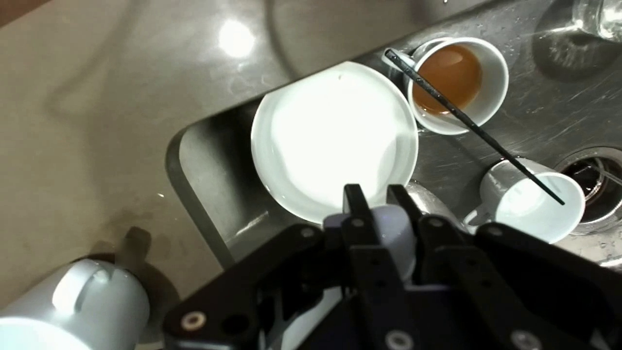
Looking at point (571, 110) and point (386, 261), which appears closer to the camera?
point (386, 261)

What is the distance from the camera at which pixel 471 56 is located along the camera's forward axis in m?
0.343

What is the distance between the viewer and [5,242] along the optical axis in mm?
274

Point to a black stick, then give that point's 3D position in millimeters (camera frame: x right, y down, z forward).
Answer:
(478,131), at (154, -42, 331)

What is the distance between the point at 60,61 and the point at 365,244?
22.0cm

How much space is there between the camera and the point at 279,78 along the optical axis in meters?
0.211

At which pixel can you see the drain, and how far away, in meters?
(604, 203), 0.438 meters

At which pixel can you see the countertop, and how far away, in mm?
(121, 121), 230 mm

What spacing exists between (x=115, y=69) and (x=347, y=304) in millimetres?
205

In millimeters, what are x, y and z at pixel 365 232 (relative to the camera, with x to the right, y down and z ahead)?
(17, 18, 118)

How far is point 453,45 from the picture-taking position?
33.8 centimetres

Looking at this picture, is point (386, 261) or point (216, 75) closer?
point (386, 261)

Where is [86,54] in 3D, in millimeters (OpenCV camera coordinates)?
(-136, -73, 214)

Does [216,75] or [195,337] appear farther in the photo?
[216,75]

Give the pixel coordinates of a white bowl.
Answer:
[335,135]

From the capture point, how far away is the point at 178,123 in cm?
22.7

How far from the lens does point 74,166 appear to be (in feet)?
0.802

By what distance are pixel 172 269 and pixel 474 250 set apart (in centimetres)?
23.6

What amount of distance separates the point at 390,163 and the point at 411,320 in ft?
1.046

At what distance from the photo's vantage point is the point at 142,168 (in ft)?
0.794

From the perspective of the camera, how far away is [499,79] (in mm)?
324
